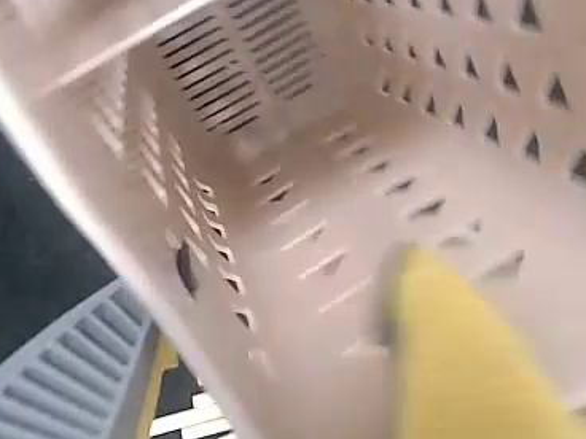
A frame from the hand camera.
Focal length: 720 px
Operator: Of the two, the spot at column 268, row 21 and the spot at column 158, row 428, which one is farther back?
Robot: the spot at column 158, row 428
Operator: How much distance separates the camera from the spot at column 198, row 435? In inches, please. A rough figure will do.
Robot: 11 inches
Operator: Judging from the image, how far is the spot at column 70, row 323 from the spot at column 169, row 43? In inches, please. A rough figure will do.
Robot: 5 inches
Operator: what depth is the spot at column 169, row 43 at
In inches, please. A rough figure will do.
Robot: 9 inches
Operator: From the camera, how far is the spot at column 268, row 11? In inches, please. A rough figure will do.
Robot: 9 inches
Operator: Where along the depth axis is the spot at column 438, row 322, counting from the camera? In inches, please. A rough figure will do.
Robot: 4 inches
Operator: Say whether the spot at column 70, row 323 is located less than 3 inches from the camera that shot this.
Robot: no
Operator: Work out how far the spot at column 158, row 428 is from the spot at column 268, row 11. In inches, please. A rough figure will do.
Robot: 6 inches
